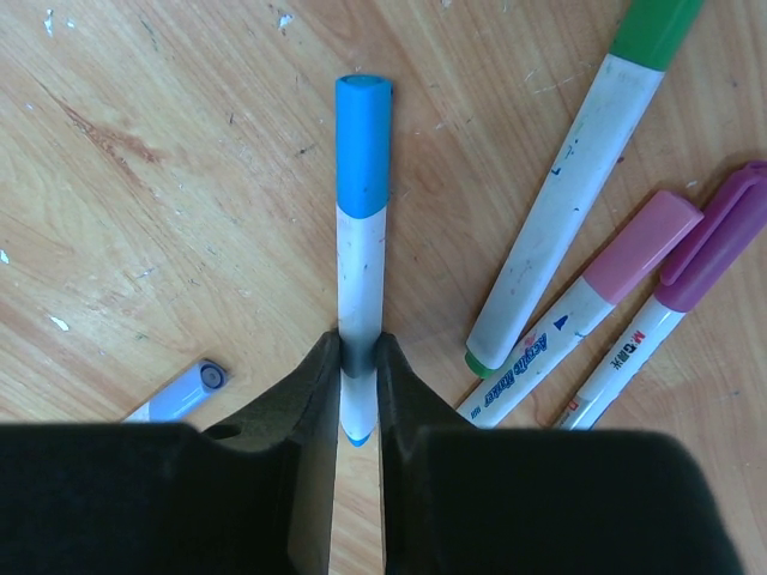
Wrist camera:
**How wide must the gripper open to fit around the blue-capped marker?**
1.3 cm.

